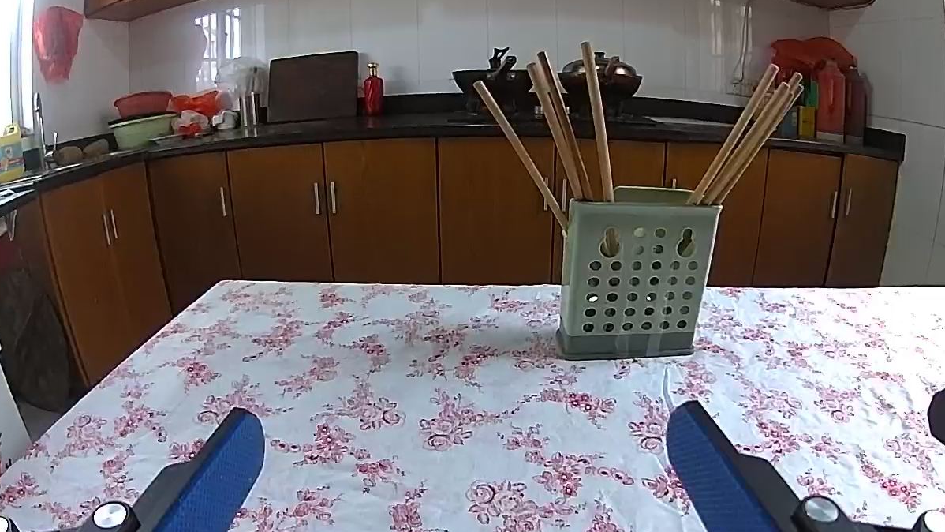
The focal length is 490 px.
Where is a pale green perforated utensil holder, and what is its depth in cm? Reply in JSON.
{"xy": [632, 296], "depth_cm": 40.8}
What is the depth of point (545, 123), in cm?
154.0
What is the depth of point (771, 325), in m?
0.469
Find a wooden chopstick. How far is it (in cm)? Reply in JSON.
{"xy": [557, 211], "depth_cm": 39.1}
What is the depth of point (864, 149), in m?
1.444
